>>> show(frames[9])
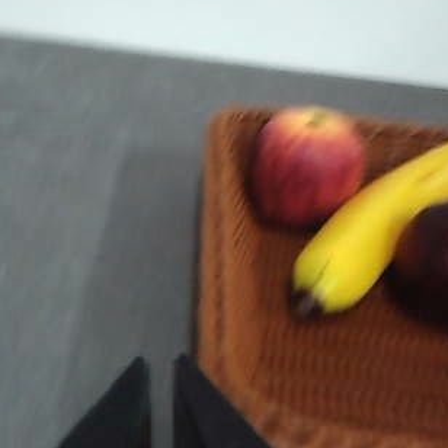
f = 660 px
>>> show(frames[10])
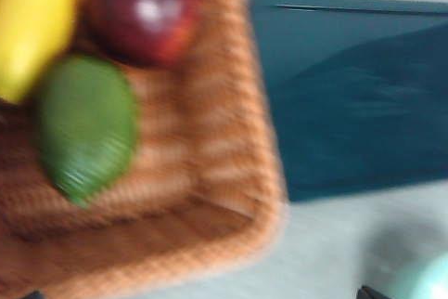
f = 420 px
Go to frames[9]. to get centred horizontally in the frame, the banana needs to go left.
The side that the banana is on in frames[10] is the left.
